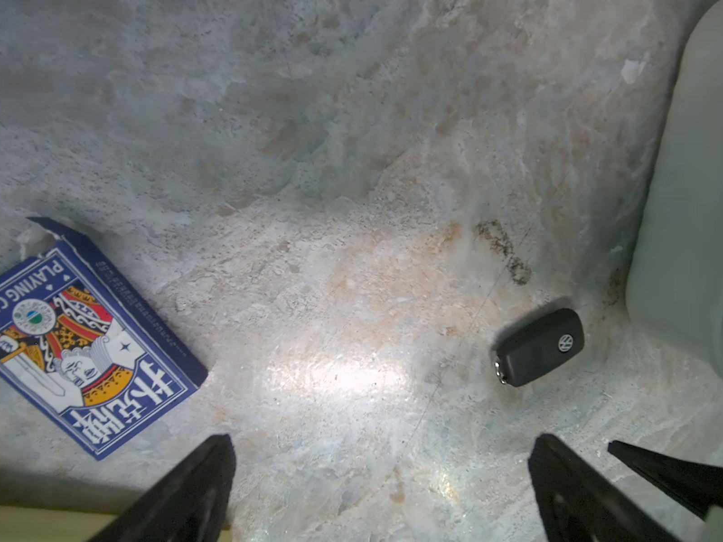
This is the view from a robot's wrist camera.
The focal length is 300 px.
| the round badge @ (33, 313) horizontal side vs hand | left |
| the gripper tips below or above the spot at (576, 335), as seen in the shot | below |
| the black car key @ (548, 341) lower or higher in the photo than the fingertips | higher |
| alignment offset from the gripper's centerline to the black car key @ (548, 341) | right: 4.5 inches, down: 1.7 inches |
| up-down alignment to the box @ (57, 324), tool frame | up: 0.3 inches |
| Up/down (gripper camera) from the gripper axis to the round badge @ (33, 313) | up |
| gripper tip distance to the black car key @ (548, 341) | 6.3 inches |
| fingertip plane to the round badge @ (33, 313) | 2.0 inches |
